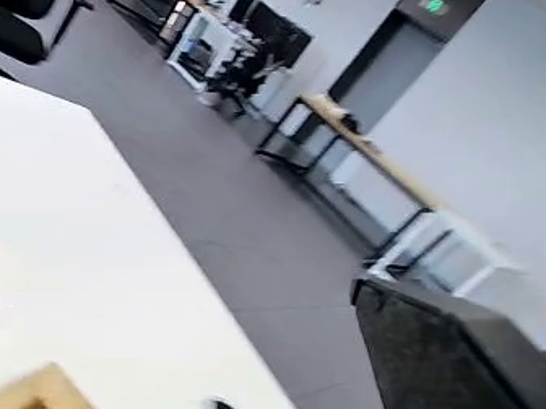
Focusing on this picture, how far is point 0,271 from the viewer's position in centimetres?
40.5

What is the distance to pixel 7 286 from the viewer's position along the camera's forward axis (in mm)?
394

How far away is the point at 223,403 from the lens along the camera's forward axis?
44.8 centimetres

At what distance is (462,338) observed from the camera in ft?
0.233

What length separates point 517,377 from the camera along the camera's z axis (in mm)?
65

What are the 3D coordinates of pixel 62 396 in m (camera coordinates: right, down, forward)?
(-0.150, 0.139, 0.327)

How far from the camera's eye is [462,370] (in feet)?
0.230

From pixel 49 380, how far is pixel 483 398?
0.345 meters

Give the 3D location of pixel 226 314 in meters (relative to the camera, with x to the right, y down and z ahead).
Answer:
(-0.054, 0.129, 0.569)

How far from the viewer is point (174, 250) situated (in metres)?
0.621

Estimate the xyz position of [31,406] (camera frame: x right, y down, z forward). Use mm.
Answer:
(-162, 137, 303)

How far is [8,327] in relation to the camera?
357mm

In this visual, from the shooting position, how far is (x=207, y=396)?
440 millimetres
